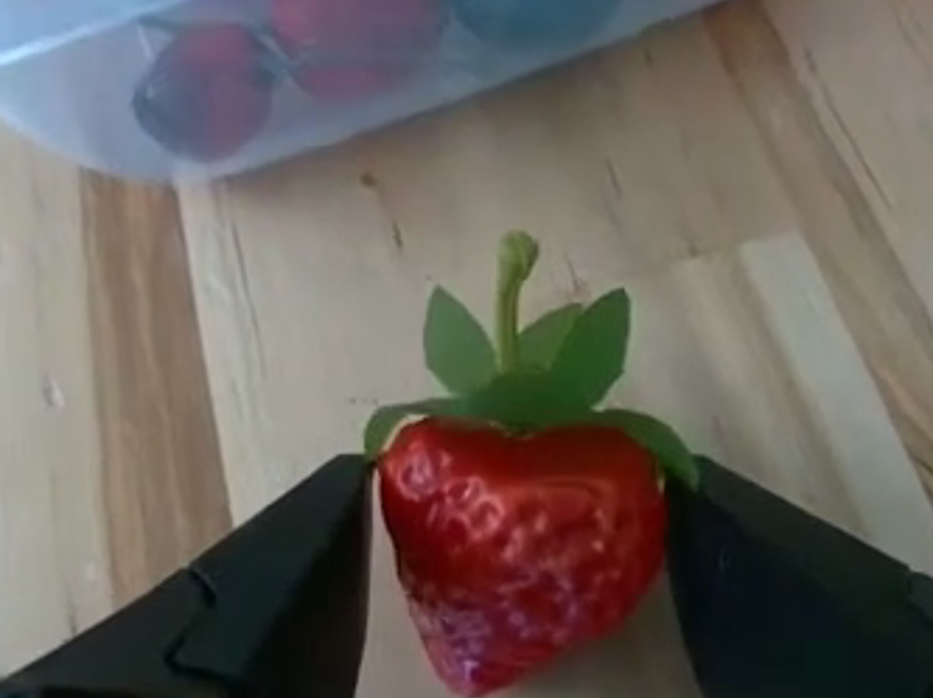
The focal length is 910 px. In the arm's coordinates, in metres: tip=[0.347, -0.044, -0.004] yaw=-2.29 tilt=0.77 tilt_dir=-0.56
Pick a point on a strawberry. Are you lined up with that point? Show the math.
Strawberry: pixel (519, 542)
Going straight down, the gripper lands at: (537, 504)
Error right in the image: about -0.001 m
Error up in the image: about -0.008 m
Image right, in the arm's axes = (cos(yaw), sin(yaw)) = (cos(-2.29), sin(-2.29)) = (-0.659, -0.752)
Image up, in the arm's axes = (-sin(yaw), cos(yaw)) = (0.752, -0.659)
Move = error right * image right + error up * image up = -0.001 * (-0.659, -0.752) + (-0.008) * (0.752, -0.659) = (-0.005, 0.006) m
Target = tip + move = (0.347, -0.044) + (-0.005, 0.006) = (0.342, -0.038) m
Length of the move = sqrt((-0.005)^2 + 0.006^2) = 0.008 m
Lined up (within 0.02 m)? 0.008 < 0.02, so yes
